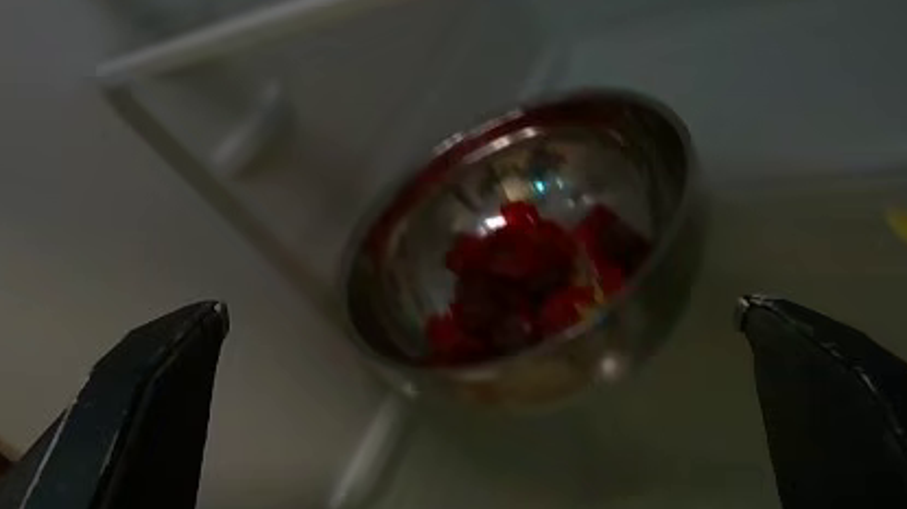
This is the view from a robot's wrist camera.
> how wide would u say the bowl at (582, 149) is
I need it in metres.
Just about 0.156 m.
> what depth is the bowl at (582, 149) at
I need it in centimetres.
That's 40.6 cm.
